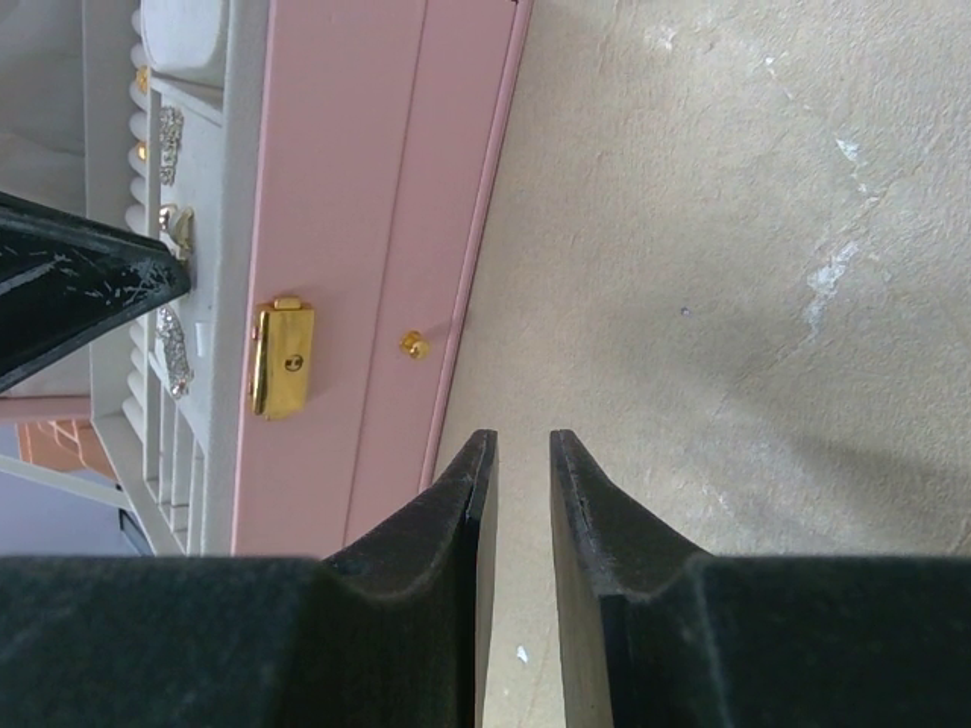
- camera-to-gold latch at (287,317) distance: 0.18 m
